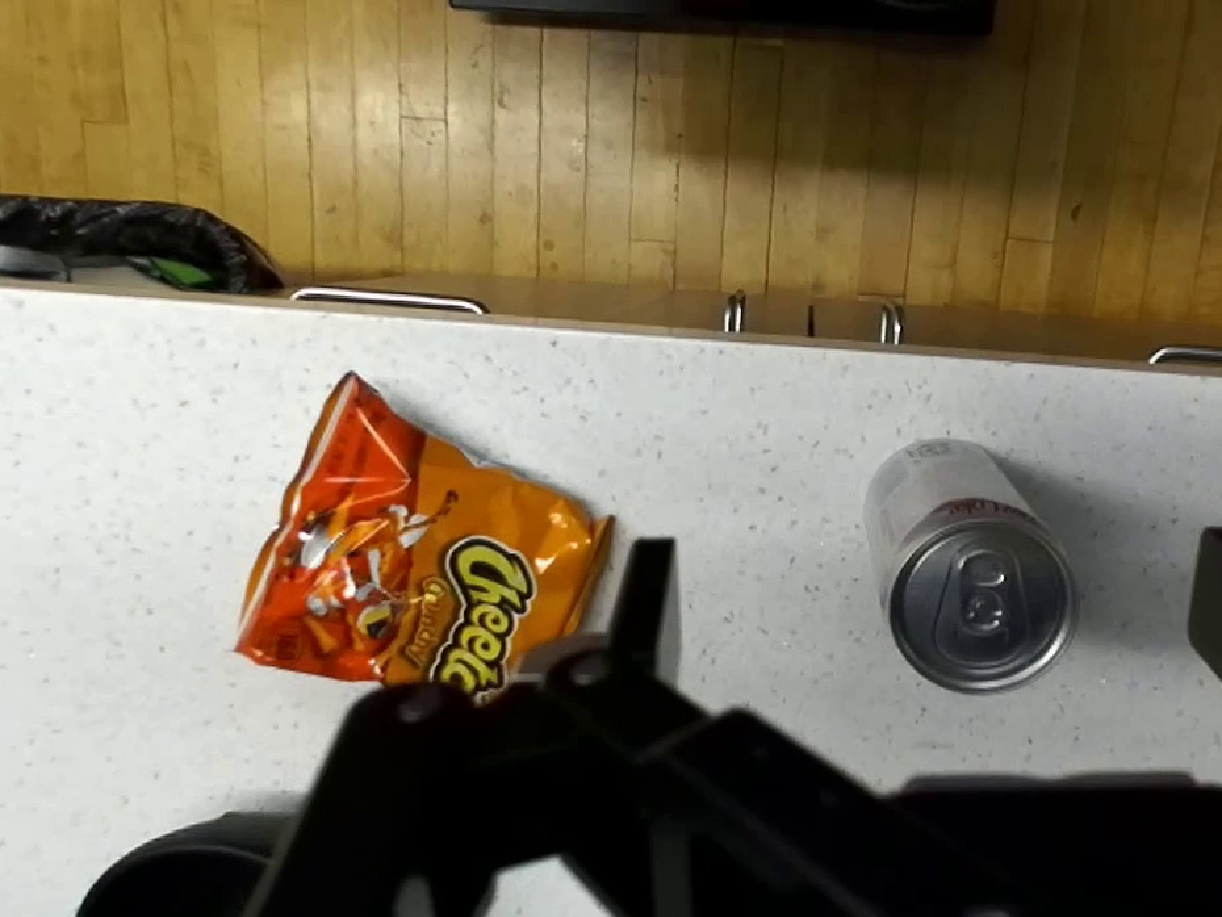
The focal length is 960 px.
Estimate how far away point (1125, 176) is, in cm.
117.7
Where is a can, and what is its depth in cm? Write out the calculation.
Pixel: (966, 553)
Opposite edges: (881, 595), (1050, 533)
Apparent size = √((1050 − 881)² + (595 − 533)²) = 180 px
Real size ≈ 5.0 cm
Depth = focal length × real size / apparent size = 960 × 5.0 / 180 = 26.7 cm
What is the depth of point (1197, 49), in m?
1.133
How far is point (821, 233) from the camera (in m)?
1.224
